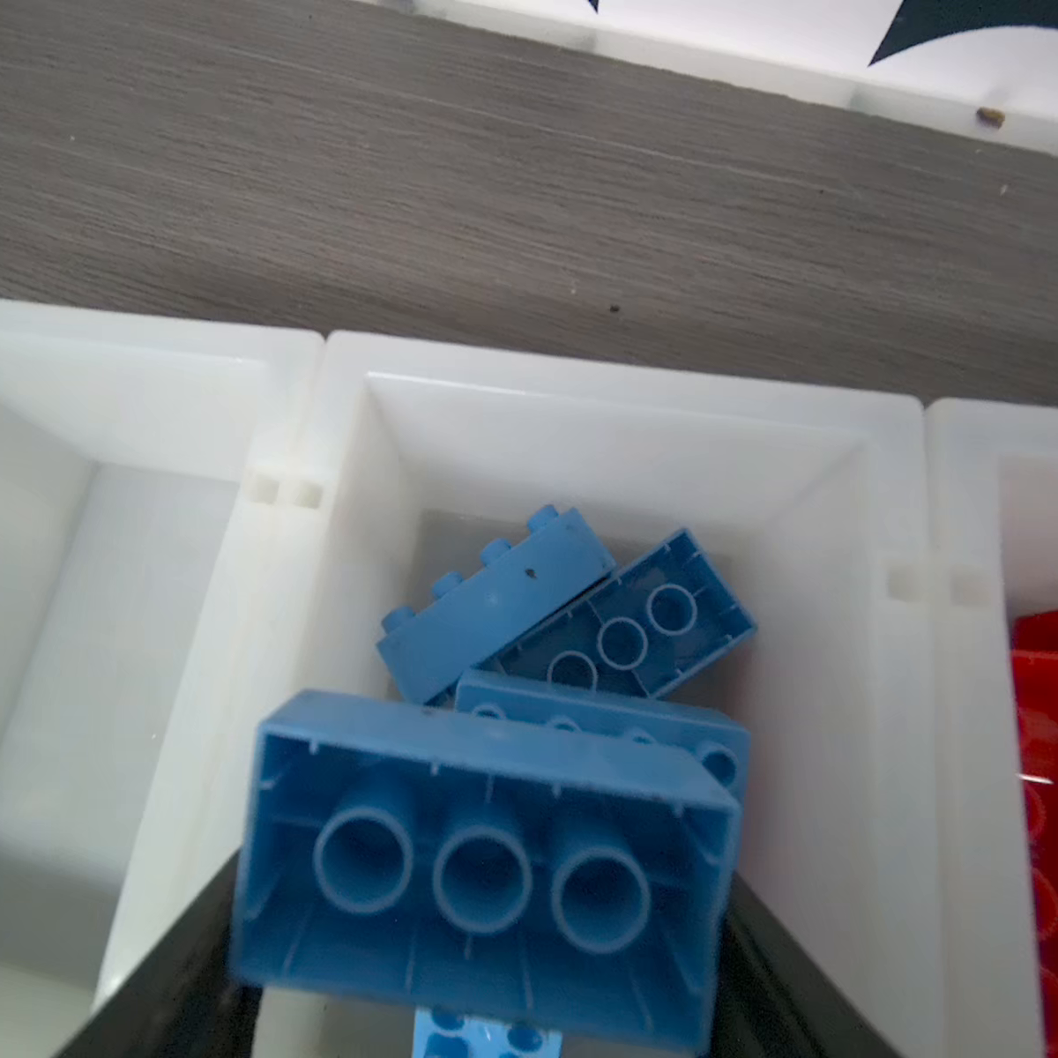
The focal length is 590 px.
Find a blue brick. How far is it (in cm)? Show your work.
Position in the image: (538, 575)
Edge pixels: (391, 674), (587, 526)
Apparent span = sqrt((587 - 391)^2 + (674 - 526)^2) = 246 px
Actual span: about 6.1 cm
Distance from the camera = focal length * actual span / apparent span = 590 * 6.1 / 246 = 14.6 cm
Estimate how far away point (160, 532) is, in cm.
20.1
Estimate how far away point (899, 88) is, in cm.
25.7
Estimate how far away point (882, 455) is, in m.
0.110
